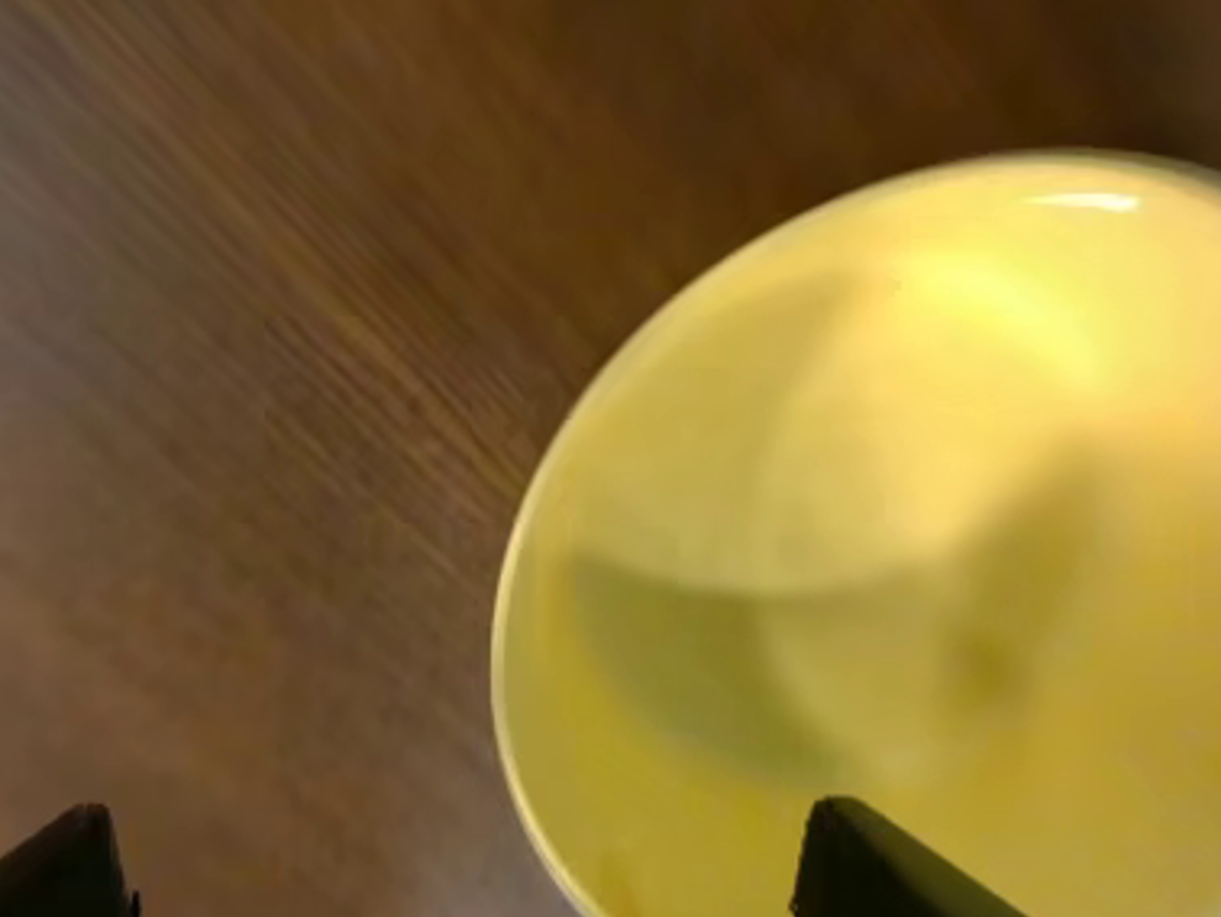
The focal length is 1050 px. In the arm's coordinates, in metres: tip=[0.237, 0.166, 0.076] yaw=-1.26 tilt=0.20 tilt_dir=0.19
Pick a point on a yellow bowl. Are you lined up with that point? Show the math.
Yellow bowl: at (993, 550)
Going straight down, the gripper lands at: (457, 557)
Gap right in the picture ≈ 0.090 m
Gap up in the picture ≈ 0.003 m
Picture right, in the arm's axes = (cos(yaw), sin(yaw)) = (cos(-1.26), sin(-1.26)) = (0.306, -0.952)
Picture up, in the arm's axes = (-sin(yaw), cos(yaw)) = (0.952, 0.306)
Move = gap right * picture right + gap up * picture up = 0.090 * (0.306, -0.952) + 0.003 * (0.952, 0.306) = (0.030, -0.085) m
Target = tip + move = (0.237, 0.166) + (0.030, -0.085) = (0.267, 0.081) m
Distance to move = sqrt(0.030^2 + (-0.085)^2) = 0.090 m
Lined up (within 0.02 m)? 0.090 >= 0.02, so no
